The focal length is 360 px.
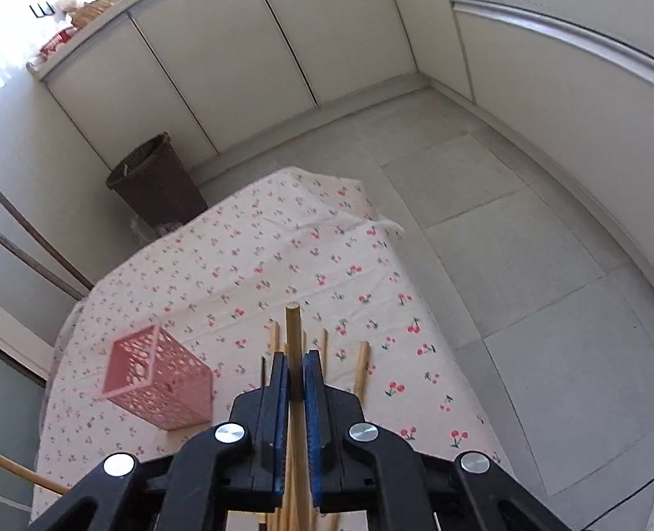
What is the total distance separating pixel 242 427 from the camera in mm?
78

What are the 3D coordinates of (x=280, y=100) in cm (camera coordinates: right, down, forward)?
(-15.3, -57.9, 114.5)

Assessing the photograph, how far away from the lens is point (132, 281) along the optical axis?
22.20 inches

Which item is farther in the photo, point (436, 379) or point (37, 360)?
point (37, 360)

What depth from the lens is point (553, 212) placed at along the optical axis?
0.663 metres

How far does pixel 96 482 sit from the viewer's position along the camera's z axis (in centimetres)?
5.2

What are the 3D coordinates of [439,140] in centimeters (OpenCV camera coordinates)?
(33.6, -36.9, 97.1)

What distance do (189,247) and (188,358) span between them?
258 mm

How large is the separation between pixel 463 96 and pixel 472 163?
253 millimetres

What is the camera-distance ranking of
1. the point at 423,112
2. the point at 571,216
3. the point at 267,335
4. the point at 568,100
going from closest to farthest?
the point at 267,335 < the point at 568,100 < the point at 571,216 < the point at 423,112

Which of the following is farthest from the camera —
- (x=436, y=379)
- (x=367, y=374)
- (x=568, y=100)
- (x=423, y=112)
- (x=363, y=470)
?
(x=423, y=112)

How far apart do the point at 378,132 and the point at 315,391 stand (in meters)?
1.136

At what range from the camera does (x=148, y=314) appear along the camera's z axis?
482mm

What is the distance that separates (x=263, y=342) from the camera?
38.5cm

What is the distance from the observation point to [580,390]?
0.432 metres

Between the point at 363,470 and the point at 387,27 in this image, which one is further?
the point at 387,27

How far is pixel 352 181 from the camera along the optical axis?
1.895 feet

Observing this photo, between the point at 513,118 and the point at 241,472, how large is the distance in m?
0.899

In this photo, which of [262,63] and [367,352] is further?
[262,63]

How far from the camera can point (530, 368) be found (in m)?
0.494

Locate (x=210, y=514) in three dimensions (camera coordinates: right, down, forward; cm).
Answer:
(-2.0, 4.5, 5.0)

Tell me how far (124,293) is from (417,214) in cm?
64.1

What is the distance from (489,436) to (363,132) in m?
1.072
